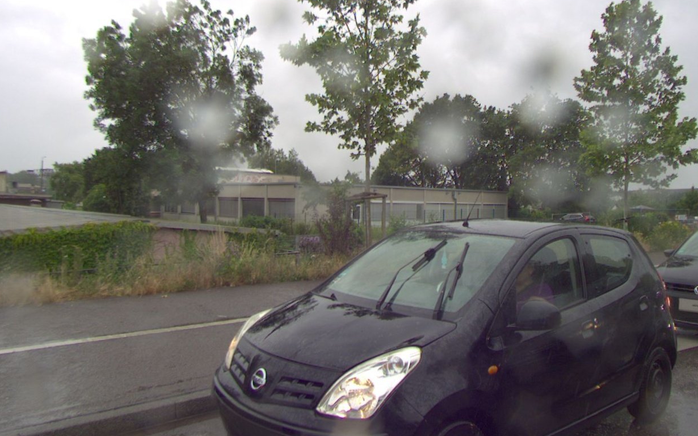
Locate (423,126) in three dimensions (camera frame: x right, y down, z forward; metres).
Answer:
(9.87, -11.75, 74.39)

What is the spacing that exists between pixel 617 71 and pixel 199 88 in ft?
80.7

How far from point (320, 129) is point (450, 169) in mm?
68196

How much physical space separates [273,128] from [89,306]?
31.1 m

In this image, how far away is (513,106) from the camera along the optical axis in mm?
66144

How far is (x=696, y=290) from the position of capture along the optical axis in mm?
6870

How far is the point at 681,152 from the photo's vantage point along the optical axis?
1994 centimetres

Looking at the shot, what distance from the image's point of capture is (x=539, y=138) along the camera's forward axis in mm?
62881

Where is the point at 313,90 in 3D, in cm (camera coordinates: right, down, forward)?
(-84, -293, 1340)

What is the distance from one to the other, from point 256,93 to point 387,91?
25.6 meters

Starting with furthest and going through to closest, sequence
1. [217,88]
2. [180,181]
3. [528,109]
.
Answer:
[528,109] > [217,88] > [180,181]

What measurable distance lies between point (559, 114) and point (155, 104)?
4932 cm

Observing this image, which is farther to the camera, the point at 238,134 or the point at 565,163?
the point at 565,163

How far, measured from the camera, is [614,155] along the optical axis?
1971cm

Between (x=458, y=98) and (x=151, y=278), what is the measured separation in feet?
229

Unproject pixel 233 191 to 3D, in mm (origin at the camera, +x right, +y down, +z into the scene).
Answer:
(-11333, -2451, 55264)

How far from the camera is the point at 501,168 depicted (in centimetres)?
6992

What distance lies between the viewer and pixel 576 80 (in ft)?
67.4

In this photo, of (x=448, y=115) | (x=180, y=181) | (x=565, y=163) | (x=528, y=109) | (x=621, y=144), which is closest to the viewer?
(x=621, y=144)

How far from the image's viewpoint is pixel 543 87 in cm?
6586

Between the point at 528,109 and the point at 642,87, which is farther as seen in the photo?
the point at 528,109

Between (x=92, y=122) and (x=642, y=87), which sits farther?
(x=92, y=122)

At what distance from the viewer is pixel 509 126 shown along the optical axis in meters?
68.9
